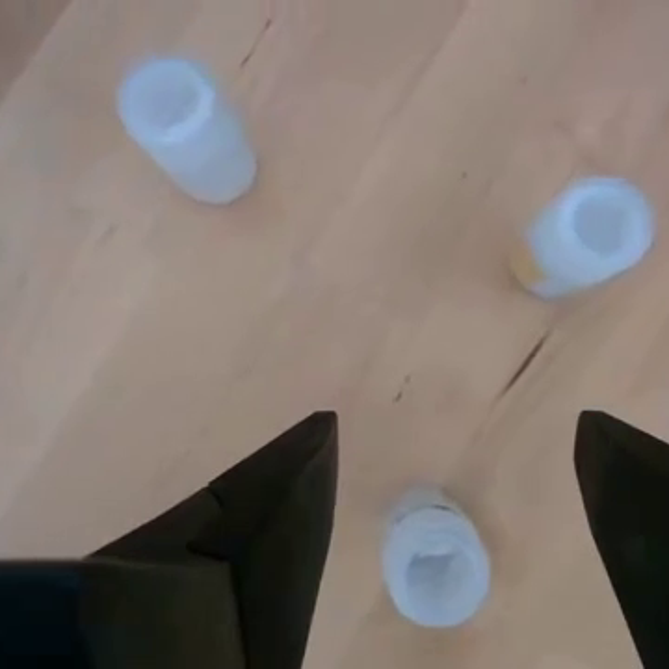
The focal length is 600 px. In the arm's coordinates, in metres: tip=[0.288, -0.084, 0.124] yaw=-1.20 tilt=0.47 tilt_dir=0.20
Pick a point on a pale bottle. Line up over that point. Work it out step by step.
Pale bottle: pixel (435, 562)
Spot straight below the gripper: (398, 426)
Error right in the picture ≈ 0.007 m
Error up in the picture ≈ -0.040 m
Picture right, in the arm's axes = (cos(yaw), sin(yaw)) = (cos(-1.20), sin(-1.20)) = (0.362, -0.932)
Picture up, in the arm's axes = (-sin(yaw), cos(yaw)) = (0.932, 0.362)
Move = error right * picture right + error up * picture up = 0.007 * (0.362, -0.932) + (-0.040) * (0.932, 0.362) = (-0.035, -0.021) m
New position = tip + move = (0.288, -0.084) + (-0.035, -0.021) = (0.253, -0.105) m
Length of the move = sqrt((-0.035)^2 + (-0.021)^2) = 0.041 m
Lined up before the move (within 0.02 m)? 0.041 >= 0.02, so no
